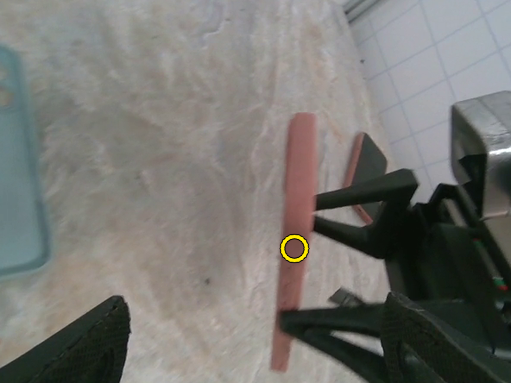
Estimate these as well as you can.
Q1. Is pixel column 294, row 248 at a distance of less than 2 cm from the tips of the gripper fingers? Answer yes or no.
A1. no

